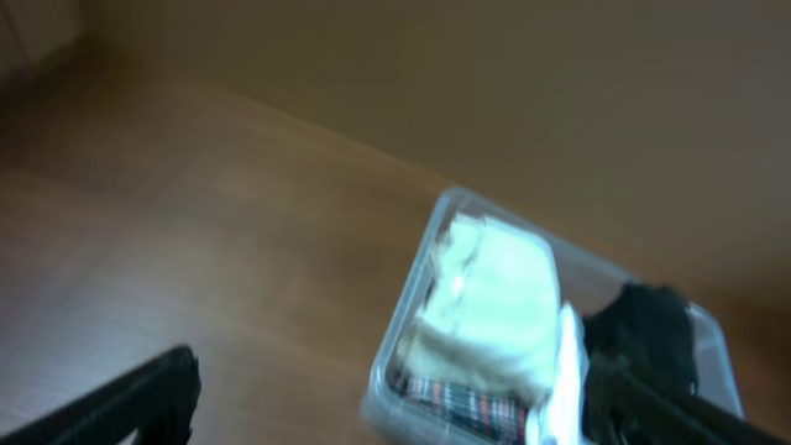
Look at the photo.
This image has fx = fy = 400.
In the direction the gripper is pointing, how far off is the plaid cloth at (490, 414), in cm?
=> 20.6
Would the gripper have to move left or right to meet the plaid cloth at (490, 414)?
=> right
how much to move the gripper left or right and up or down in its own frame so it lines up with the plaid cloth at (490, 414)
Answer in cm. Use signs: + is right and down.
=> 9.4, 27.8
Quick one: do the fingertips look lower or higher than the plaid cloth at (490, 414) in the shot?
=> higher
